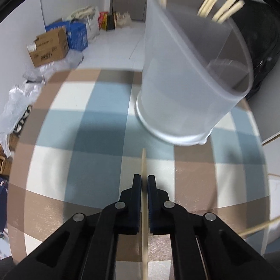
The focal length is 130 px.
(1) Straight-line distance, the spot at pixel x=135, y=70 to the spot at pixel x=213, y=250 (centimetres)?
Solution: 26.8 centimetres.
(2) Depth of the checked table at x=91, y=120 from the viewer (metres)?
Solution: 0.171 metres.
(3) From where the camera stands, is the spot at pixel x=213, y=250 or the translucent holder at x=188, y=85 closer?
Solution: The spot at pixel x=213, y=250.
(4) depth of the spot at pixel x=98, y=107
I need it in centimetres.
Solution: 18.2 centimetres.
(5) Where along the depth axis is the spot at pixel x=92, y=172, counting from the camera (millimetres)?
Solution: 142 millimetres.
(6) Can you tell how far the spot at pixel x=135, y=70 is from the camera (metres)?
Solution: 0.229 metres.
